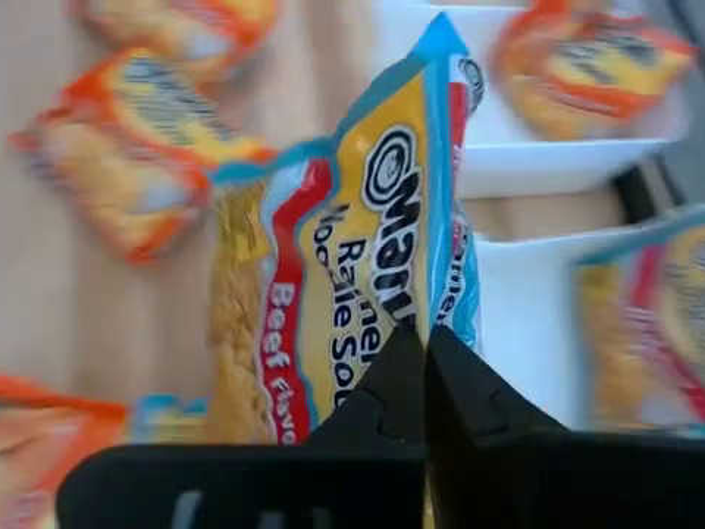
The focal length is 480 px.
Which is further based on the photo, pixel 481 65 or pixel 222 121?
pixel 481 65

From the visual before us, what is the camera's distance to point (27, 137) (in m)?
0.321

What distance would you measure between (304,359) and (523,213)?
28.1 cm

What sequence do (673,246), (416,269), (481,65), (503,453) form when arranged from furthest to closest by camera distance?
1. (481,65)
2. (673,246)
3. (416,269)
4. (503,453)

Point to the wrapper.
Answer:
[416, 316]

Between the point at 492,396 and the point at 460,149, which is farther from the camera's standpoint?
the point at 460,149

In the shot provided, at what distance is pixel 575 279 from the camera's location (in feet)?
1.083

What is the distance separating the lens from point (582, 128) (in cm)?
34.3

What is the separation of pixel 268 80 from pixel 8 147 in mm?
188

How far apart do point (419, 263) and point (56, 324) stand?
276 mm

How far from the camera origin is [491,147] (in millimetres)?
282

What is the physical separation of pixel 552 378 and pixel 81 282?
31.4 centimetres

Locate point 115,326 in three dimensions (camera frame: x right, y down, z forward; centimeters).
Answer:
(-14.8, 3.9, 30.1)

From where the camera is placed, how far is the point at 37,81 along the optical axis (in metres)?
0.352

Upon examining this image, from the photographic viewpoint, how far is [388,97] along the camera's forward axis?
131mm

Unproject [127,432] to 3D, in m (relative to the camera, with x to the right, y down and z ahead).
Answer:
(-0.123, 0.092, 0.261)

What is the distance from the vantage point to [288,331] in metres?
0.136

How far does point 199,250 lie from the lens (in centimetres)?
32.4
